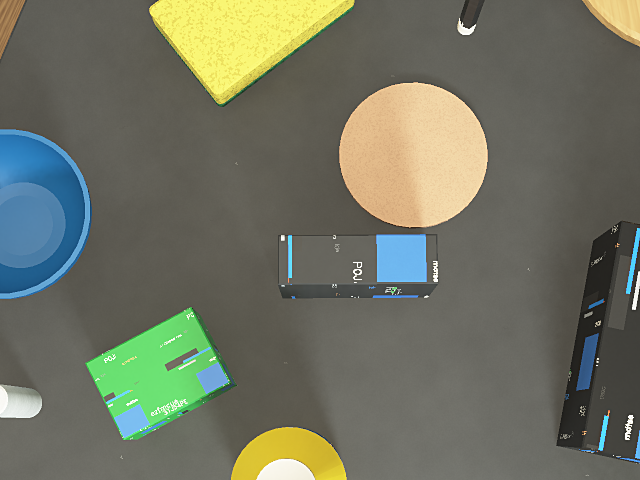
Of the coaster at x=413, y=155 and pixel x=286, y=445, the camera is farther from the coaster at x=413, y=155.
From where the picture was taken, the box at x=357, y=266 is about 644 mm away.
The direct distance between the coaster at x=413, y=155 and the box at x=357, y=266 works out to 109 mm.
The camera sees pixel x=227, y=229 at a depth of 718 mm.
The real-world distance between pixel x=374, y=293 and pixel x=409, y=343 is approximately 43 mm.
The estimated depth of pixel x=552, y=338 from the camera is 706 mm.
